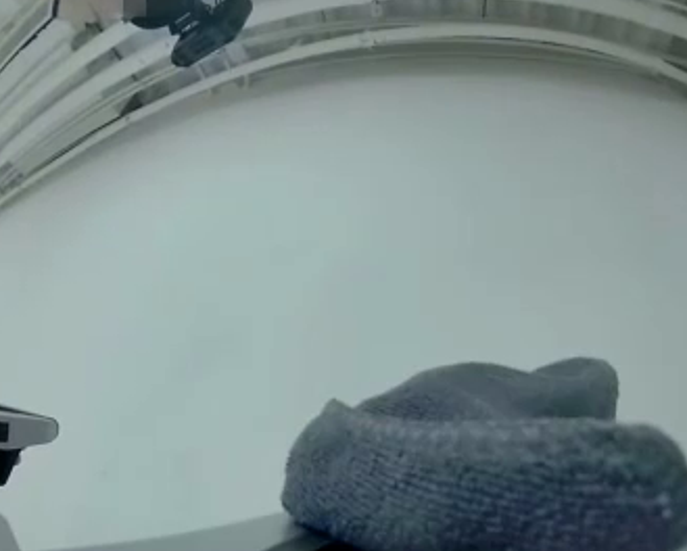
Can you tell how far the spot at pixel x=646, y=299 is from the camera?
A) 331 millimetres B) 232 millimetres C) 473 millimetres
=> C
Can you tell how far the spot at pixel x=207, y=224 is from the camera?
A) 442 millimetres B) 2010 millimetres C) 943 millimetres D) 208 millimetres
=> C
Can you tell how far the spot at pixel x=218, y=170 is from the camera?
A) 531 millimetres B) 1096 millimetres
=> B
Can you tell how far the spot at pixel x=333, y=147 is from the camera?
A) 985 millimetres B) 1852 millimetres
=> A
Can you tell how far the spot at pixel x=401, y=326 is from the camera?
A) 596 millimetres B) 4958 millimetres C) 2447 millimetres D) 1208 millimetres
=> A
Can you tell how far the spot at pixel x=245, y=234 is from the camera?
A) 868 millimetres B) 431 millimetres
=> A
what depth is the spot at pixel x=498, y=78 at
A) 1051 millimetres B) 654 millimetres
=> A
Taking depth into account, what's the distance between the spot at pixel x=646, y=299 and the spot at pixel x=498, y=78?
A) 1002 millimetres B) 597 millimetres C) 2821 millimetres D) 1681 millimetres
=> A
